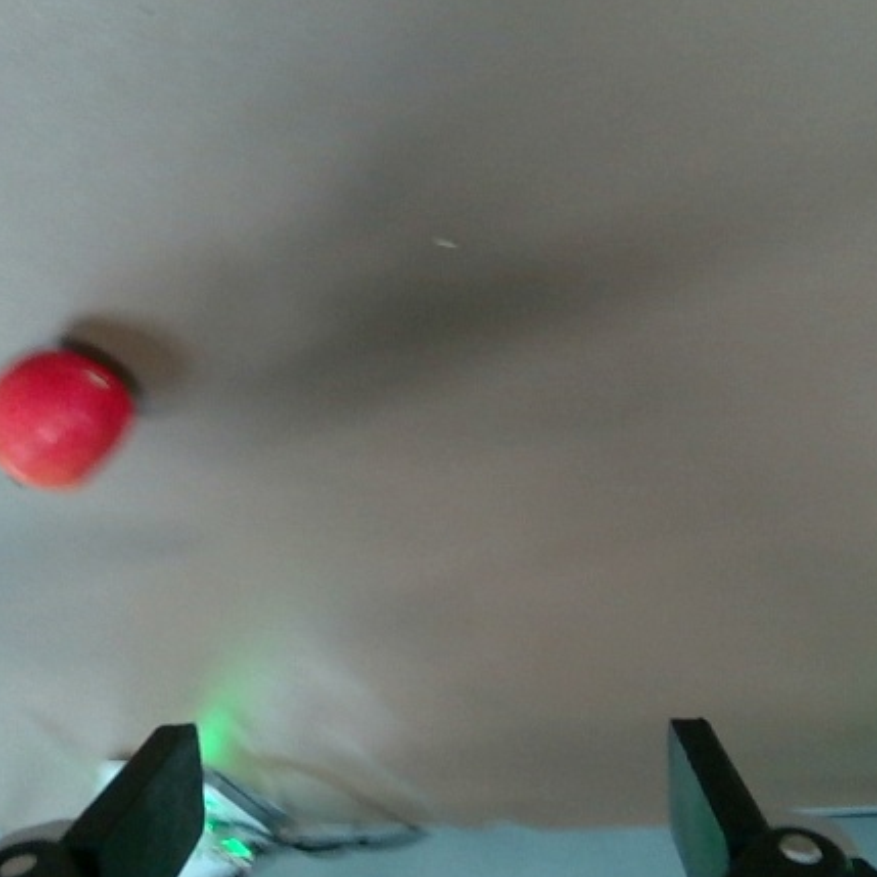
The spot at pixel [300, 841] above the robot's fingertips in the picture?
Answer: no
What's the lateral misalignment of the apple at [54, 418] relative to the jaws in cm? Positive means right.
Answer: -21.3
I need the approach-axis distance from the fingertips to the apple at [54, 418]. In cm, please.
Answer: 25.6
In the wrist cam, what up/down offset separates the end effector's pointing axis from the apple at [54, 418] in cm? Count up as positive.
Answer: 4.5
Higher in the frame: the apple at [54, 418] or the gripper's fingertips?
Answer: the apple at [54, 418]
